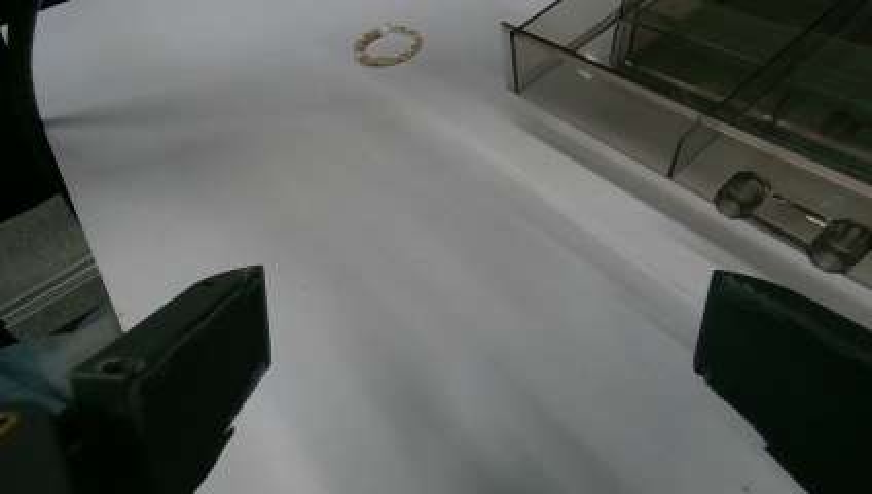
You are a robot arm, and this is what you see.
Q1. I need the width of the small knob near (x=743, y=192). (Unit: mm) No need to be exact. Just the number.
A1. 13

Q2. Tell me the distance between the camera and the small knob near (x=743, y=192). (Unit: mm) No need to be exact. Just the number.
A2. 121

